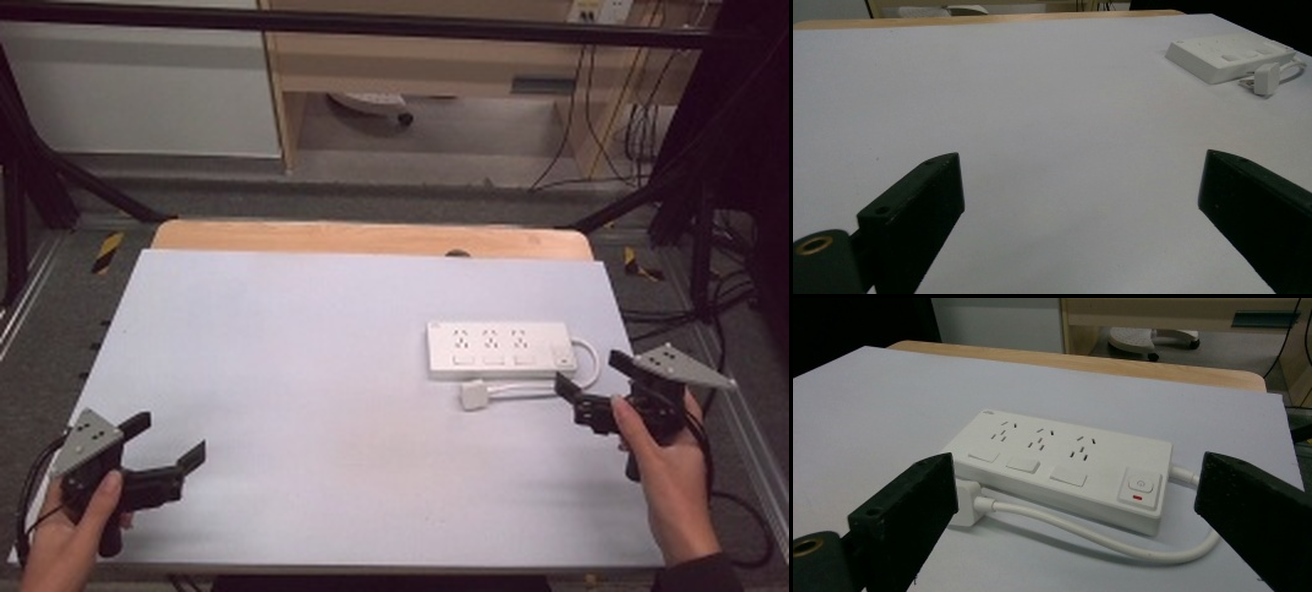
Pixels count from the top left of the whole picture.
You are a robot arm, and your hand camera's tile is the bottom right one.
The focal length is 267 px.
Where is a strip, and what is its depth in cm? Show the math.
Location: (1063, 459)
Opposite edges: (954, 437), (1164, 490)
Span in pixels = √((1164 − 954)² + (490 − 437)²) = 217 px
Physical span ≈ 20.8 cm
Distance = focal length × physical span / span in pixels = 267 × 20.8 / 217 = 25.6 cm
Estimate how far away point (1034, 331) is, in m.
1.484
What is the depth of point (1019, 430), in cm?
27.9
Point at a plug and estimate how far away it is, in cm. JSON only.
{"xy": [964, 501], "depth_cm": 21.0}
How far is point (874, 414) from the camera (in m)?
0.386
